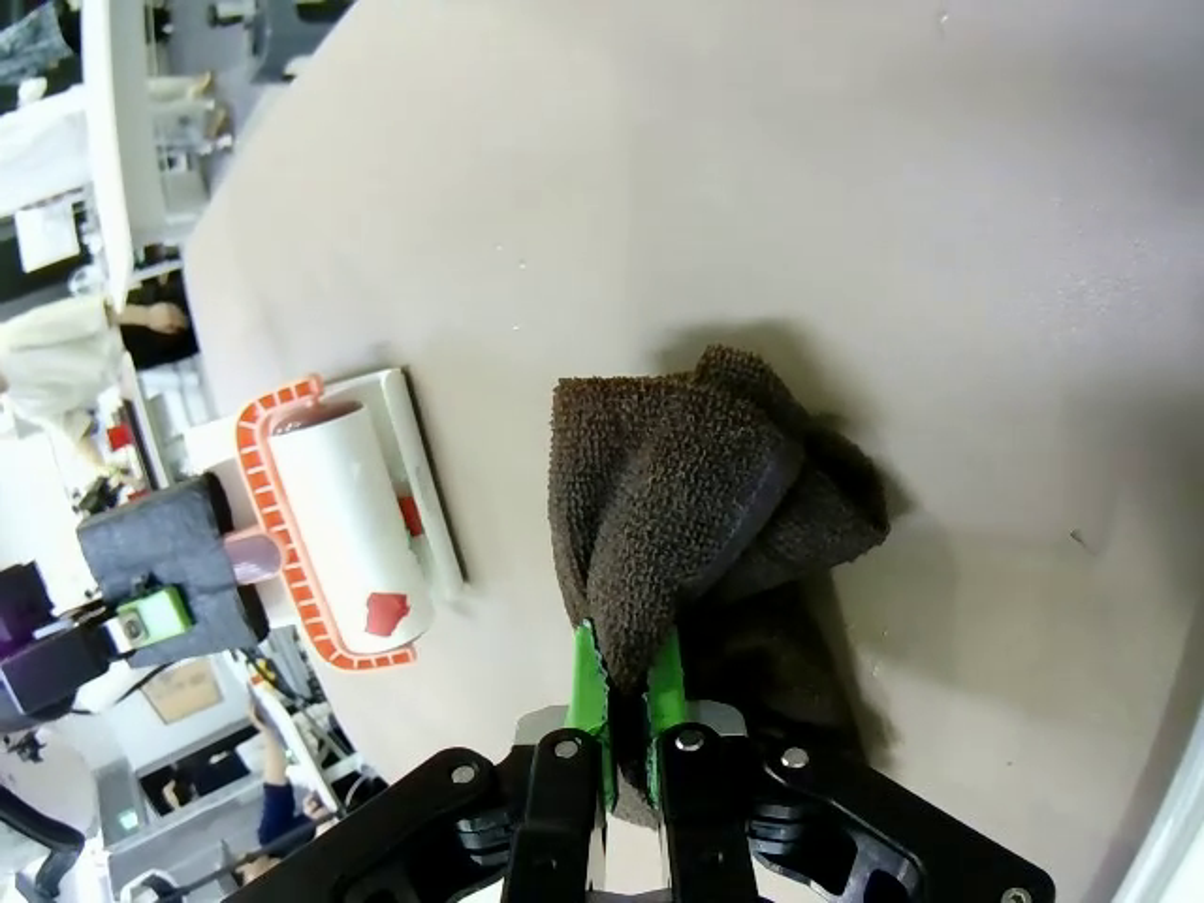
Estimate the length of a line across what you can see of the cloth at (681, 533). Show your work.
True span ≈ 6.5 cm
Opposite edges: (550, 516), (854, 557)
Apparent span = √((854 − 550)² + (557 − 516)²) = 307 px
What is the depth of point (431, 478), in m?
0.291
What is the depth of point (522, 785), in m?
0.096
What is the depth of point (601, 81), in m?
0.154
